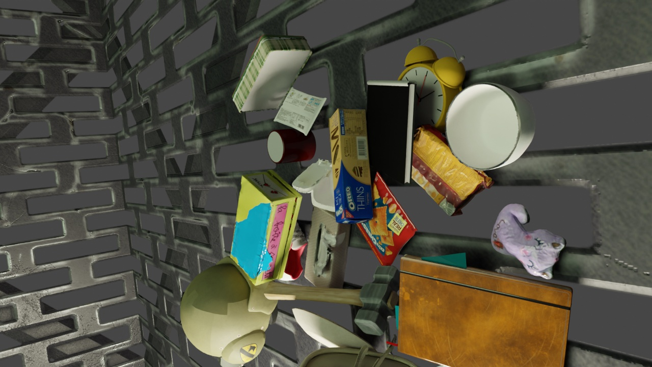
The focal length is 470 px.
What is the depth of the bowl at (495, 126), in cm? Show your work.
Endpoints: (445, 125), (535, 125)
Real size ≈ 12.0 cm
Apparent size = 535 − 445 = 90 px
Distance from the camera = focal length × real size / apparent size = 470 × 12.0 / 90 = 62.7 cm
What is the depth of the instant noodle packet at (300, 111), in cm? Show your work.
Endpoints: (308, 94), (291, 127)
Real size ≈ 8.1 cm
Apparent size = √((308 − 291)² + (127 − 94)²) = 37 px
Distance from the camera = focal length × real size / apparent size = 470 × 8.1 / 37 = 102.9 cm
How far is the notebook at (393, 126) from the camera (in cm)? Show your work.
Endpoints: (391, 81), (388, 185)
Real size ≈ 17.0 cm
Apparent size = √((391 − 388)² + (185 − 81)²) = 104 px
Distance from the camera = focal length × real size / apparent size = 470 × 17.0 / 104 = 76.8 cm
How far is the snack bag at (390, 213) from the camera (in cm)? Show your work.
Endpoints: (378, 172), (390, 265)
Real size ≈ 16.9 cm
Apparent size = √((390 − 378)² + (265 − 172)²) = 94 px
Distance from the camera = focal length × real size / apparent size = 470 × 16.9 / 94 = 84.5 cm
